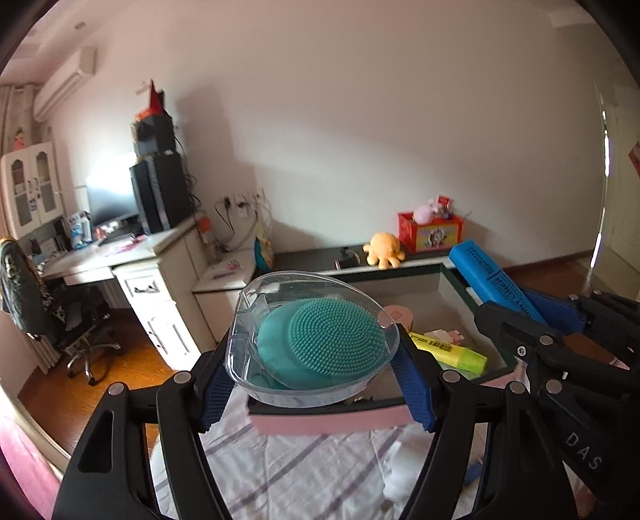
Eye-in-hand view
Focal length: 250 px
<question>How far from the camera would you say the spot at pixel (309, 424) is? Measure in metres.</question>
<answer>0.196 metres</answer>
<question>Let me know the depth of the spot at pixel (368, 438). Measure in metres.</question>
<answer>0.198 metres</answer>
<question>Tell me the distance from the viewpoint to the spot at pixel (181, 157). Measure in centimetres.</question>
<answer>115.2 centimetres</answer>
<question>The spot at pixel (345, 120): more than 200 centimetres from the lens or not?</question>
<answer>no</answer>
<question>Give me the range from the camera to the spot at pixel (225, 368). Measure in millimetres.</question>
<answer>84 millimetres</answer>
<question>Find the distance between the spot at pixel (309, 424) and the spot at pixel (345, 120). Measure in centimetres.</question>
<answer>128.6 centimetres</answer>
